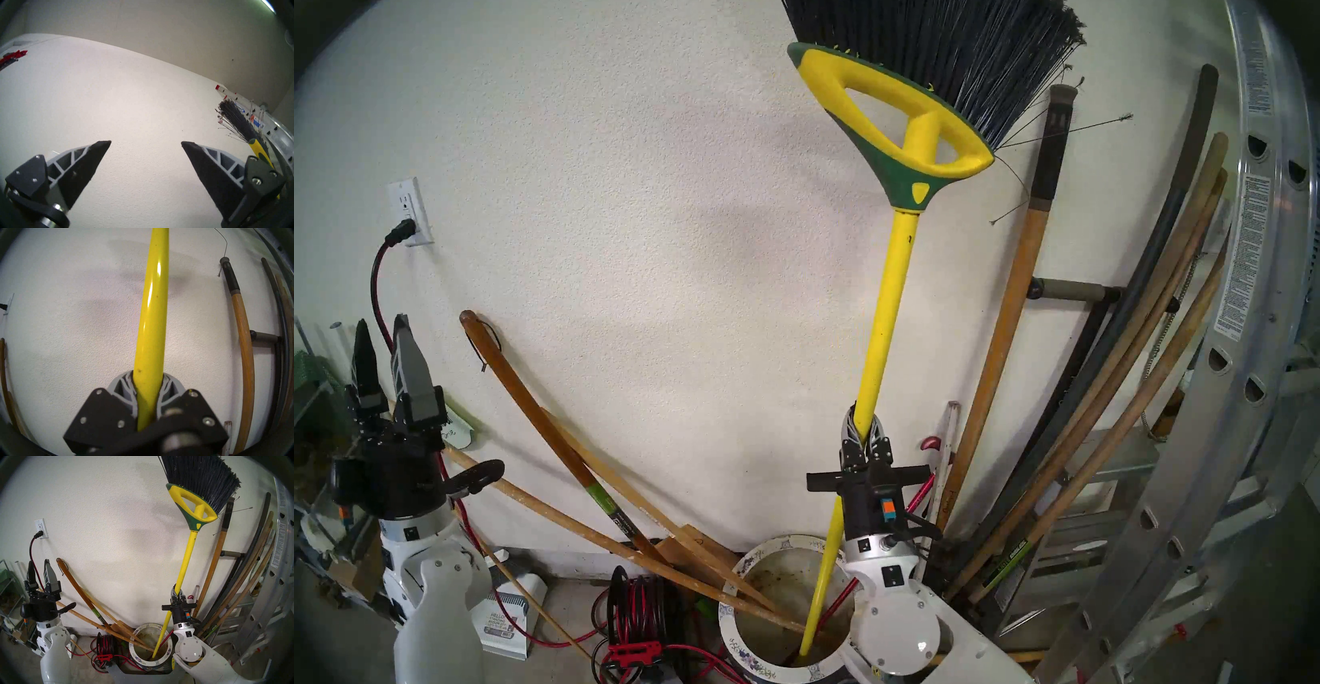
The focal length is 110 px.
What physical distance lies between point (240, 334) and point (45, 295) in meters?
0.695

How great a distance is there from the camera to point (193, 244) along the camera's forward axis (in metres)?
0.407

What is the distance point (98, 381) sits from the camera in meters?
0.318

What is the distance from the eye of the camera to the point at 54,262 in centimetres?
39.5

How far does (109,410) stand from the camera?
0.201 ft

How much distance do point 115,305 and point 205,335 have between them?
1.001 ft

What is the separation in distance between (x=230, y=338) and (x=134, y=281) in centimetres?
37.5

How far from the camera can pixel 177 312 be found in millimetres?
354

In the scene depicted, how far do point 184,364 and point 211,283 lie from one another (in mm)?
310

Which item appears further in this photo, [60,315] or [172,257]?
[172,257]

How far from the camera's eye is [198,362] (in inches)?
12.95

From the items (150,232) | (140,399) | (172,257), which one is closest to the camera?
(140,399)

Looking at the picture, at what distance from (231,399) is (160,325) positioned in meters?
0.393

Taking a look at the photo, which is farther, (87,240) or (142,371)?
(87,240)

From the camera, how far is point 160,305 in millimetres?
103

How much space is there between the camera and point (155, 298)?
4.06 inches

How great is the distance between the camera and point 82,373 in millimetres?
321

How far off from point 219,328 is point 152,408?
1.200 ft

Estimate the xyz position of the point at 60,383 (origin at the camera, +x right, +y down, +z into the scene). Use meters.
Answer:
(-0.269, 0.138, 0.315)

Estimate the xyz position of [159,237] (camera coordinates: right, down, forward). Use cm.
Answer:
(1.7, -12.3, 11.6)

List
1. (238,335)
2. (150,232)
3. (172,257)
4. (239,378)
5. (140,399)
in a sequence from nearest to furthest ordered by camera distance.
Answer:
(140,399), (239,378), (238,335), (172,257), (150,232)

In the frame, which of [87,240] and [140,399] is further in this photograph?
[87,240]

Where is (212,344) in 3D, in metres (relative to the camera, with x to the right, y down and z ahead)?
(0.213, 0.014, 0.338)
